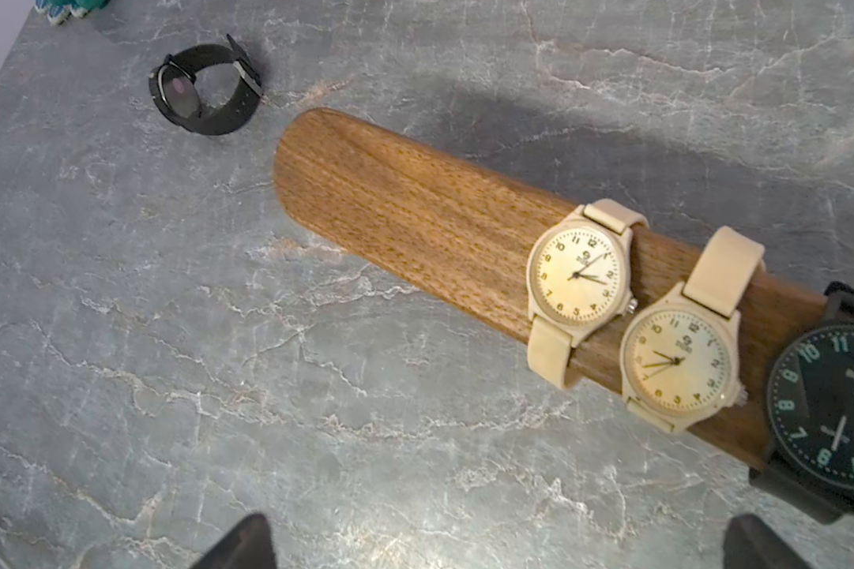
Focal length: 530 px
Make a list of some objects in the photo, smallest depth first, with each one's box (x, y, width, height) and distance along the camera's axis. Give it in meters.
- beige wristwatch: [619, 227, 145, 205]; 0.148 m
- beige wristwatch: [527, 200, 119, 189]; 0.162 m
- black wristwatch: [149, 35, 113, 101]; 0.366 m

